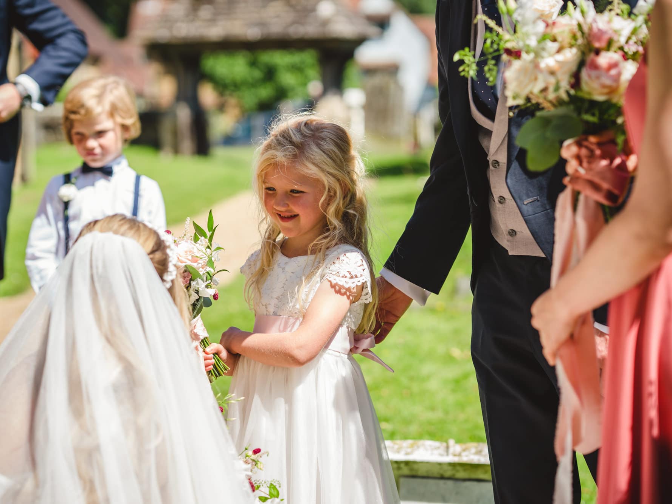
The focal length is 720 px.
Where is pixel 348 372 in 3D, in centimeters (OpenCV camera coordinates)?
(4, 43, 261)

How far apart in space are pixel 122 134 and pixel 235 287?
4036 millimetres

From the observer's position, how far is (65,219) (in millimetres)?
3703

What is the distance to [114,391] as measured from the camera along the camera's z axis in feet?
6.03

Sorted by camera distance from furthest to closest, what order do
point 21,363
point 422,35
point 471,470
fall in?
point 422,35, point 471,470, point 21,363

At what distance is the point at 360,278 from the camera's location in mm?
2572

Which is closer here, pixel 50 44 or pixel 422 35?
pixel 50 44

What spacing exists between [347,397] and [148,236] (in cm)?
96

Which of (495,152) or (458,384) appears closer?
(495,152)

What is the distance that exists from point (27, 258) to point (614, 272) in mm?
3027

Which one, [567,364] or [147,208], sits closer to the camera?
[567,364]

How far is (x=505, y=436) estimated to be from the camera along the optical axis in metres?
2.46

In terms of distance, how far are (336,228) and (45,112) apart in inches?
792

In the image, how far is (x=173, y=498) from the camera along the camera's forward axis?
1.84m

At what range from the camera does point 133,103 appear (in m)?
4.08

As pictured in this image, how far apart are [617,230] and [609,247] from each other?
0.14 ft

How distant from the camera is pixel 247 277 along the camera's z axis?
9.50ft

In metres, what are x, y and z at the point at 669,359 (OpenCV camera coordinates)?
(0.70, 0.23, 1.53)

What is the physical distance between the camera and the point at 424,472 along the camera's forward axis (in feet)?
12.1

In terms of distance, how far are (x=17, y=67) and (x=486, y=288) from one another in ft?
30.5

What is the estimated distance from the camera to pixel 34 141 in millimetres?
16630

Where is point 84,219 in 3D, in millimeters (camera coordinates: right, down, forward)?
(-1291, -169, 3681)

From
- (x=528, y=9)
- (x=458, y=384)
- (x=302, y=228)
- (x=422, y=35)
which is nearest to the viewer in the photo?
(x=528, y=9)
